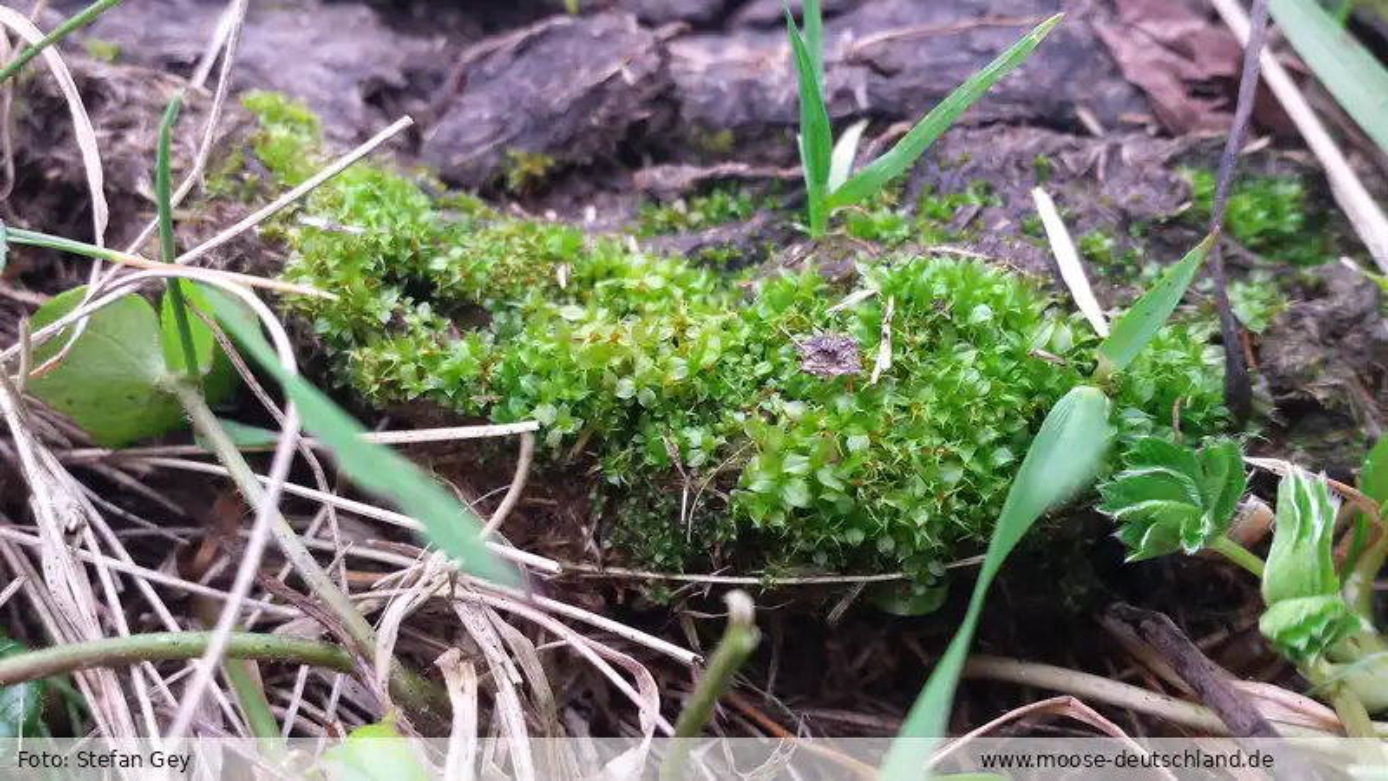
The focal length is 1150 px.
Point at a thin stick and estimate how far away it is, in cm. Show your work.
Pixel: (295, 193)
Endpoints: (179, 262), (413, 120)
Apparent size = sqrt((413 - 179)^2 + (262 - 120)^2) = 274 px
Real size ≈ 3.2 cm
Depth = focal length * real size / apparent size = 1150 * 3.2 / 274 = 13.4 cm
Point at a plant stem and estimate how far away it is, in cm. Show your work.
Pixel: (169, 242)
Endpoints: (169, 103), (193, 384)
Apparent size = sqrt((193 - 169)^2 + (384 - 103)^2) = 282 px
Real size ≈ 2.7 cm
Depth = focal length * real size / apparent size = 1150 * 2.7 / 282 = 11.0 cm
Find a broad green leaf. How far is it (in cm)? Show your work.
Pixel: (370, 455)
Endpoints: (203, 292), (516, 584)
Apparent size = sqrt((516 - 203)^2 + (584 - 292)^2) = 428 px
Real size ≈ 3.3 cm
Depth = focal length * real size / apparent size = 1150 * 3.3 / 428 = 8.9 cm
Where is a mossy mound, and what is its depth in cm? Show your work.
Pixel: (713, 374)
Endpoints: (290, 276), (1206, 429)
Apparent size = sqrt((1206 - 290)^2 + (429 - 276)^2) = 929 px
Real size ≈ 10.6 cm
Depth = focal length * real size / apparent size = 1150 * 10.6 / 929 = 13.1 cm
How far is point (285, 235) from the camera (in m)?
0.148
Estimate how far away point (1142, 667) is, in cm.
13.1
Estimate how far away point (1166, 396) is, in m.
0.130
